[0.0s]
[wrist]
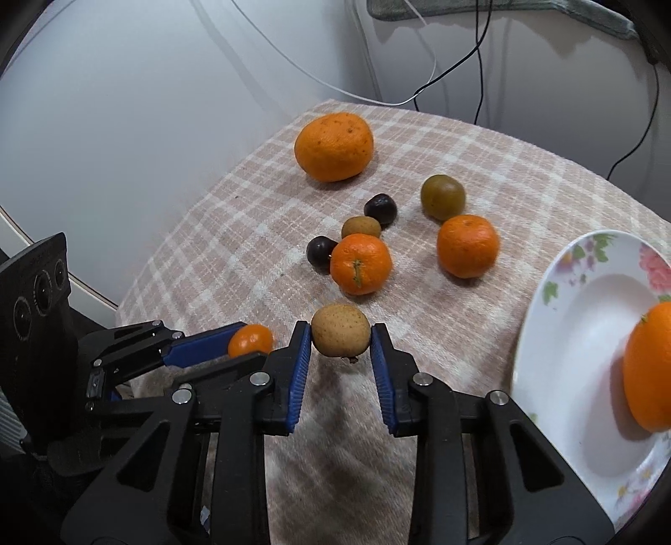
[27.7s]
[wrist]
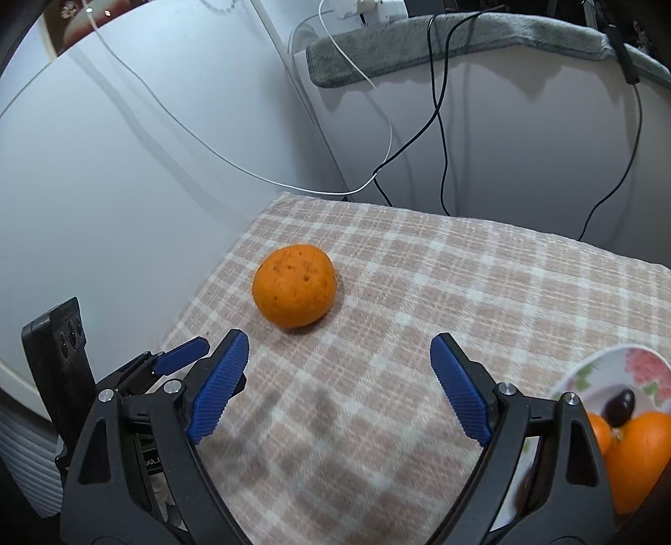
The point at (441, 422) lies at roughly 136mm from the camera.
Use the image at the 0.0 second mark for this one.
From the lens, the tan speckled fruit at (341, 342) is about 108mm away.
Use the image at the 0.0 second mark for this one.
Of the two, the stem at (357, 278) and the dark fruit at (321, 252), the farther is the dark fruit.
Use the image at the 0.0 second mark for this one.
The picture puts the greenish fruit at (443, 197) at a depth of 160mm.
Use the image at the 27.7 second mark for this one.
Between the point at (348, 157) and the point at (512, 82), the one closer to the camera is the point at (512, 82).
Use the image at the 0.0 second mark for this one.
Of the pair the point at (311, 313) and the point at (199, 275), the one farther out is the point at (199, 275).
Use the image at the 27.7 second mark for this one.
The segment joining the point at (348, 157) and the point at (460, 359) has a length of 442mm.
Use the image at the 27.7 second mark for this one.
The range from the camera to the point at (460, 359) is 85mm.
